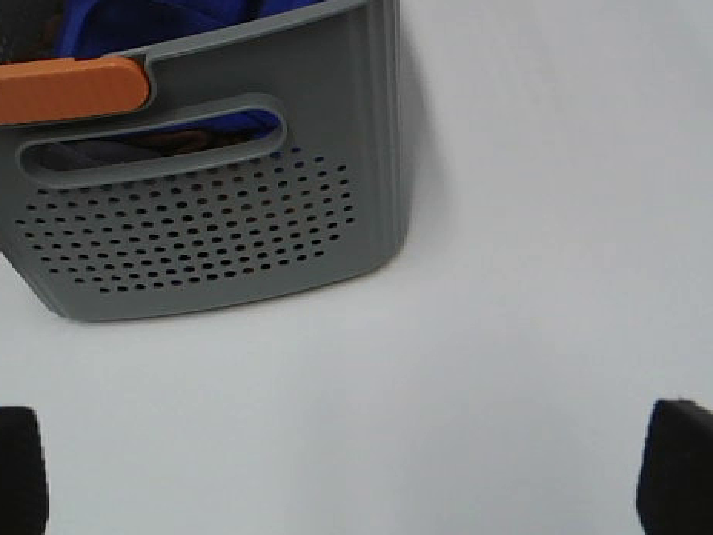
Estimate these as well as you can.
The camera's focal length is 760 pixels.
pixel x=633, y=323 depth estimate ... 423 millimeters
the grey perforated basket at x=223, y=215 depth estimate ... 388 millimeters
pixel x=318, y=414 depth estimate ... 409 millimeters
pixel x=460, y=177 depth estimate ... 510 millimeters
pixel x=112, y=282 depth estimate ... 424 millimeters
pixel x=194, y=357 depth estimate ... 441 millimeters
